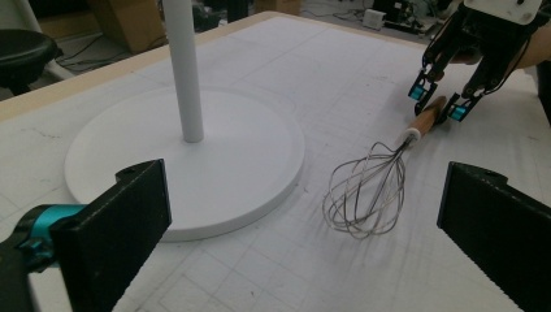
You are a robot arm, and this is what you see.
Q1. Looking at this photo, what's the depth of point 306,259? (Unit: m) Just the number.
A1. 0.190

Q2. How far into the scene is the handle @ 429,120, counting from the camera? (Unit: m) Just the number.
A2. 0.298

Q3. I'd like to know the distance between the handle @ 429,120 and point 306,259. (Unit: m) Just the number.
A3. 0.209

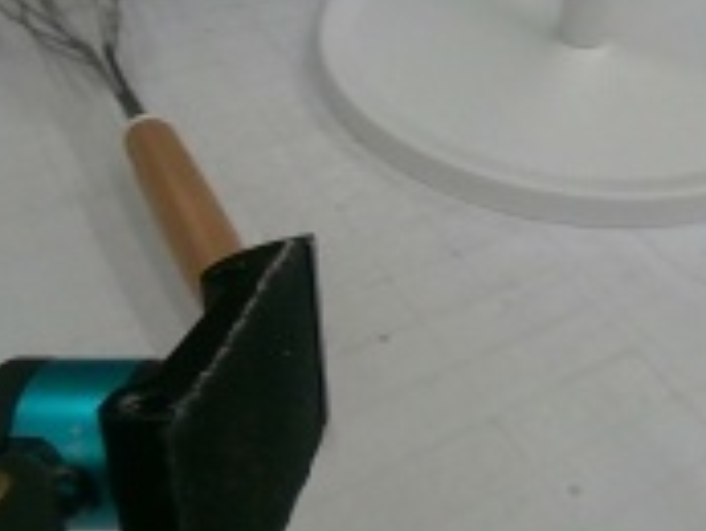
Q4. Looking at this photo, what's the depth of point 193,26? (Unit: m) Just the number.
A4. 0.376

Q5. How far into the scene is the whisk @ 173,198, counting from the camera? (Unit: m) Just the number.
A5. 0.260

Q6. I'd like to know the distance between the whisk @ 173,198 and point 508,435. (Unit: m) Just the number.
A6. 0.114

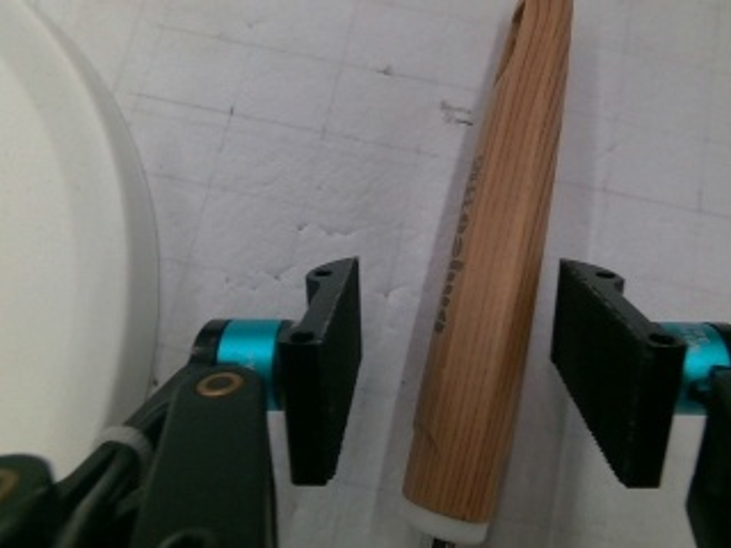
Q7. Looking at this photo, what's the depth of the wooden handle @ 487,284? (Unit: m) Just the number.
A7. 0.093

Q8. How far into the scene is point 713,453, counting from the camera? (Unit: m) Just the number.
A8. 0.061

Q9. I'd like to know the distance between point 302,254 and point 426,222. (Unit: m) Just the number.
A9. 0.030

